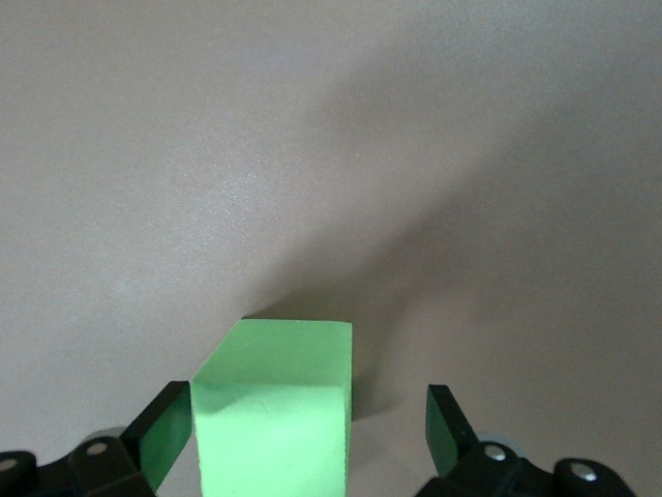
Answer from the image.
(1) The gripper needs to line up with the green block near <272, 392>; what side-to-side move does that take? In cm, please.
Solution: 1.3 cm left
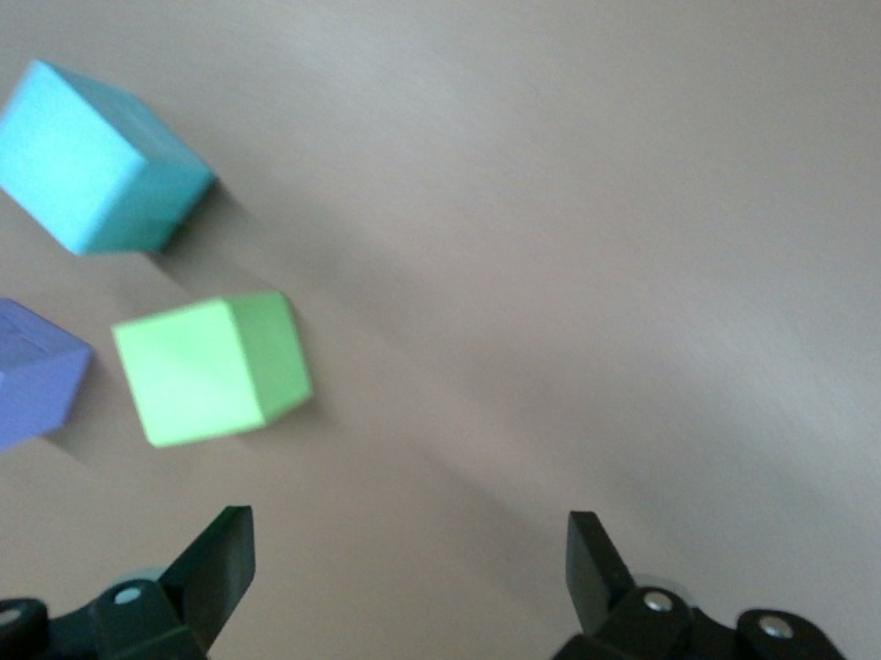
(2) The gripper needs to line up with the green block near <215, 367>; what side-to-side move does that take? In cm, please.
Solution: 9.5 cm left
